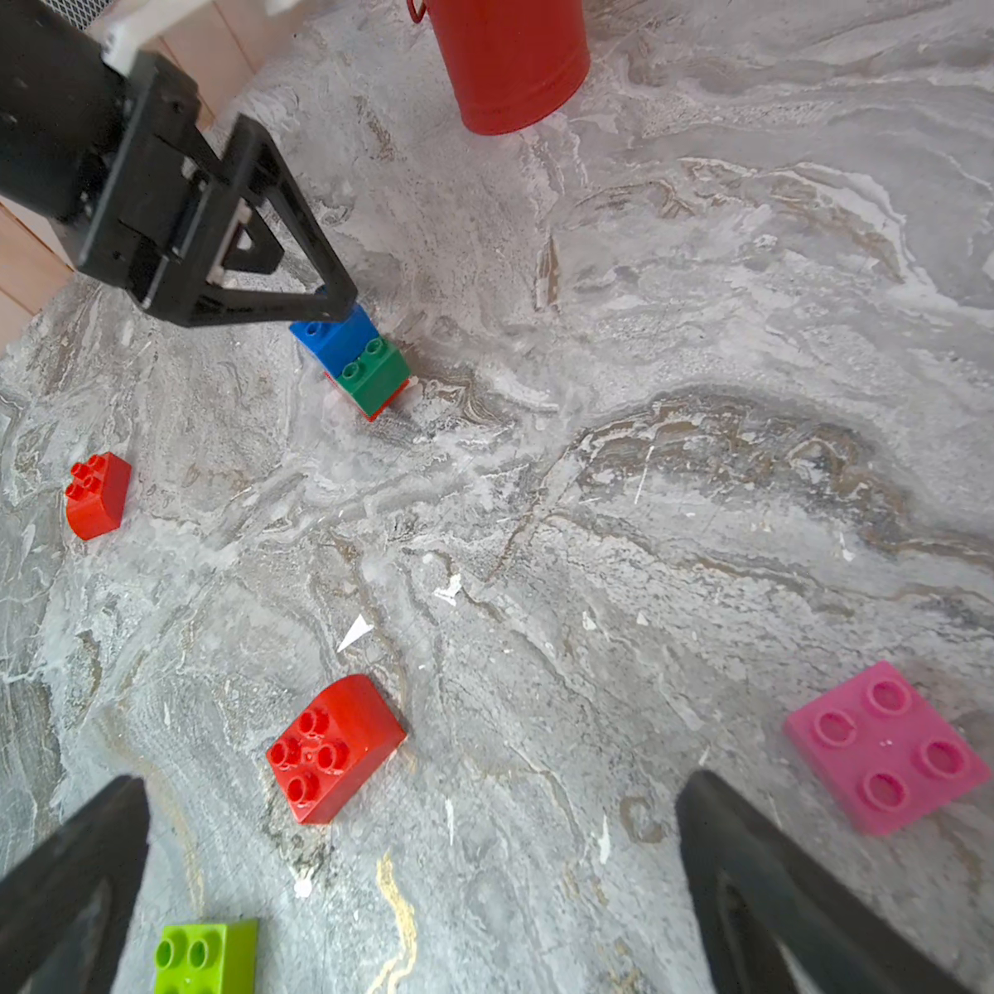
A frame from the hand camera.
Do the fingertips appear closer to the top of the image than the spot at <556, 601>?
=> No
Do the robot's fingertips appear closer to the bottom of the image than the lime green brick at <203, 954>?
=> No
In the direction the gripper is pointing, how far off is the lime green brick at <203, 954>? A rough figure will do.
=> Around 51 millimeters
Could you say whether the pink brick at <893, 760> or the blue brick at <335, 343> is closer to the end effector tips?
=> The pink brick
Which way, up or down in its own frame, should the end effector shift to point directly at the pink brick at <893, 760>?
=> Down
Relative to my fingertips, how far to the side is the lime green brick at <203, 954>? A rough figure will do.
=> 82 millimeters left
